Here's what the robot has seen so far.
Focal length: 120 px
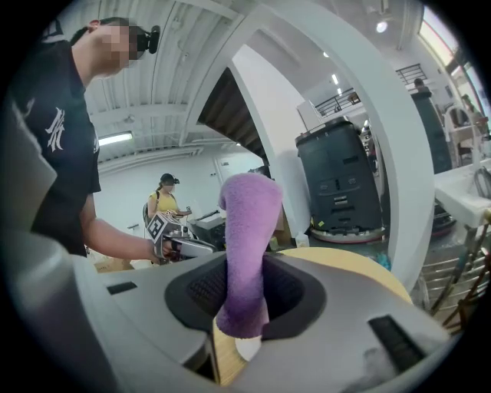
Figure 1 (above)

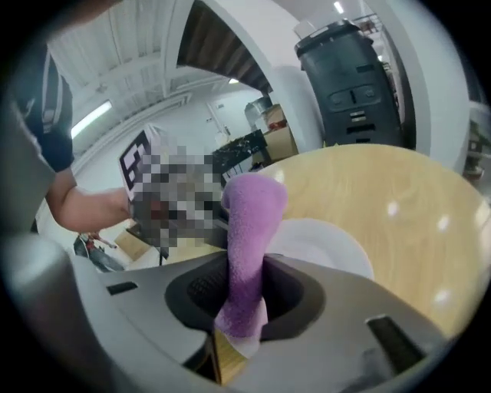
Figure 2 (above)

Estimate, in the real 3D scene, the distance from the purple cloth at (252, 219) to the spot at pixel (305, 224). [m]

0.09

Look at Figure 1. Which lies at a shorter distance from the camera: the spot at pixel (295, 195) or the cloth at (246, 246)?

cloth at (246, 246)

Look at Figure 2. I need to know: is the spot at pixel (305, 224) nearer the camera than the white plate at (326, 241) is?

no

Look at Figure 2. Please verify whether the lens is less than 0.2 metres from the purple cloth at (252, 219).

yes

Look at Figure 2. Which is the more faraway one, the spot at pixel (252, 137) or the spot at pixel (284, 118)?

spot at pixel (284, 118)

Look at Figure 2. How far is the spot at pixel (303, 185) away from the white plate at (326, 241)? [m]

0.13

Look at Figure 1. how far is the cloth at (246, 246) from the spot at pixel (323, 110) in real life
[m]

6.48

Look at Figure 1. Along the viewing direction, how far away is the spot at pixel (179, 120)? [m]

1.97

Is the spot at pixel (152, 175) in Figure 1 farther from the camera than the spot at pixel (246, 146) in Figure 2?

yes

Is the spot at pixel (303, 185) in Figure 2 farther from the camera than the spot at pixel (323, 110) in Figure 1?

no

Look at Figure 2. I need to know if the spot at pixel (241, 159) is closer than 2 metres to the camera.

yes

